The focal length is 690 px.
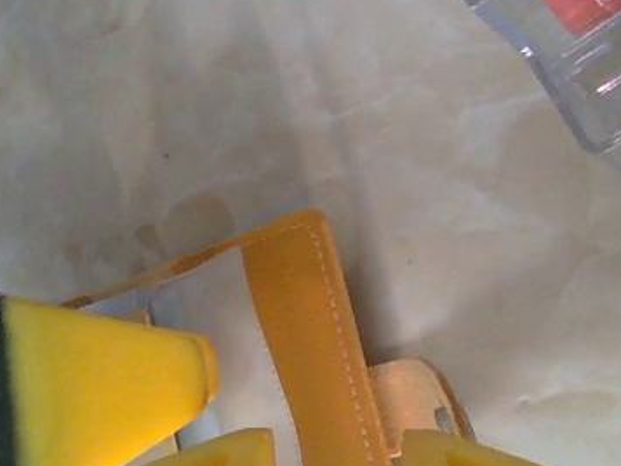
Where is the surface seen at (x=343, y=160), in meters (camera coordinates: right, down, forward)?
(0.008, -0.018, 0.173)

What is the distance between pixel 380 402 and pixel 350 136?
0.215ft

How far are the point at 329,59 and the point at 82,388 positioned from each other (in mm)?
101

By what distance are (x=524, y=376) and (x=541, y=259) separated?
2.6 cm

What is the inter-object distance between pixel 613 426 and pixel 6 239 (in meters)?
0.213

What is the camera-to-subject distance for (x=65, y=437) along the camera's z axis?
0.371ft

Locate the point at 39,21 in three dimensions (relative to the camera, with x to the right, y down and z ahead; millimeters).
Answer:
(-96, -75, 243)

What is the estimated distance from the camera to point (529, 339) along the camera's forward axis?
14.8 cm

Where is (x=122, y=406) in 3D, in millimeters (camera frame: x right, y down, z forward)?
(-33, 30, 121)

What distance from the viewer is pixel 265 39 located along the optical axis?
0.186m

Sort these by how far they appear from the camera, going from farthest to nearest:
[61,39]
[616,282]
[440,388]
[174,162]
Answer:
[61,39]
[174,162]
[440,388]
[616,282]

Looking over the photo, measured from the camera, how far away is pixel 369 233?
0.169m

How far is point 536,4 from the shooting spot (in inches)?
4.30

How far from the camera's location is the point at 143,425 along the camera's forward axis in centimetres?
12.4

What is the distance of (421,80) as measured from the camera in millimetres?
160

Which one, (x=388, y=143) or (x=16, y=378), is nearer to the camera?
(x=16, y=378)

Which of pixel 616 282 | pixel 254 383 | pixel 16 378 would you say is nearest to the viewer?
pixel 16 378

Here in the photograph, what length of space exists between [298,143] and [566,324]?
0.081m

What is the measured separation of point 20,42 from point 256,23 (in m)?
0.110

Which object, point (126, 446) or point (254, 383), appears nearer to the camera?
point (126, 446)

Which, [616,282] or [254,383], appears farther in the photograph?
[254,383]

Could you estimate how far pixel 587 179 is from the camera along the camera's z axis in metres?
0.140

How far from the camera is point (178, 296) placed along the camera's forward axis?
19.5 cm
